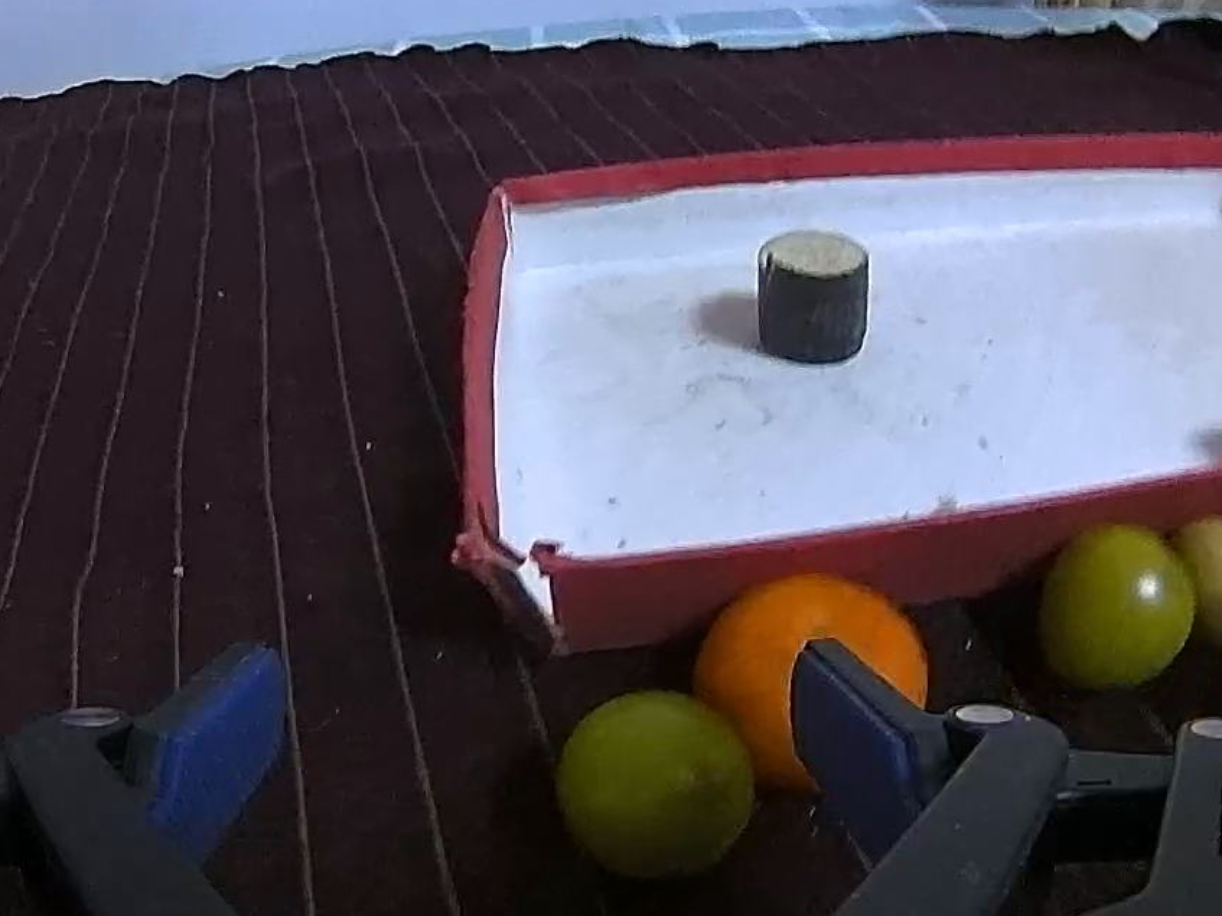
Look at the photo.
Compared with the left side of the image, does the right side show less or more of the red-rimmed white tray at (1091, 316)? more
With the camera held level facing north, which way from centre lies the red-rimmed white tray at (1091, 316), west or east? east
